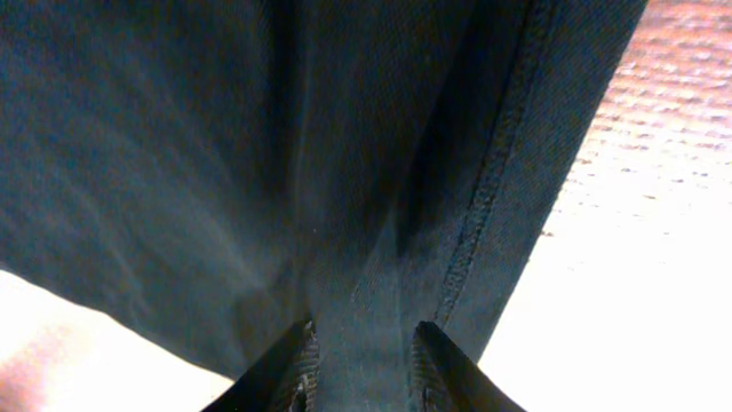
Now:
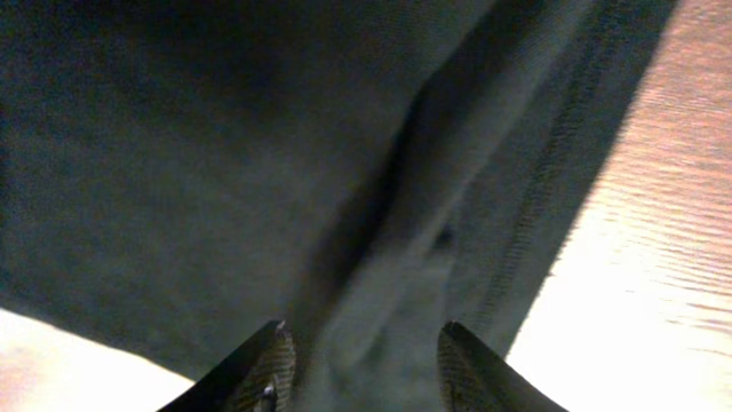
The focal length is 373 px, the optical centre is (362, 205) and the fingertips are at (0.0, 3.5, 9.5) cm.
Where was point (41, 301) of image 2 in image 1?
[6, 257]
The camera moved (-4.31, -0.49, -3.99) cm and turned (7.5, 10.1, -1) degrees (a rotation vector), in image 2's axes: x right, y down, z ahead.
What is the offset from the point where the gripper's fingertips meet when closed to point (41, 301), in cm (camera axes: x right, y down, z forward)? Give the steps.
Same point in image 1: (6, 257)
Lens distortion: small
Without the rotation = (6, 257) rotated by (-7.5, -10.1, 1) degrees = (-164, 318)
Parallax in x = -164 - 41 = -205 px
Pixels from centre = -164 - 362 = -526 px
Depth = (focal length * move right - pixels from centre * move ahead) / parallax = (373 * (-4.31) - (-526) * (-3.99)) / (-205) = (-1607.63 - 2098.74) / (-205) = -3706.37 / (-205) = 18.1 cm
Right of the camera ~ -15.8 cm
Down from the camera ~ 4.7 cm
Offset = (right, down, depth) - fingertips = (-15.8, 4.7, 18.1) - (0.0, 3.5, 9.5) = (-15.8, 1.2, 8.6) cm
Would the fingertips close on that exact spot? no
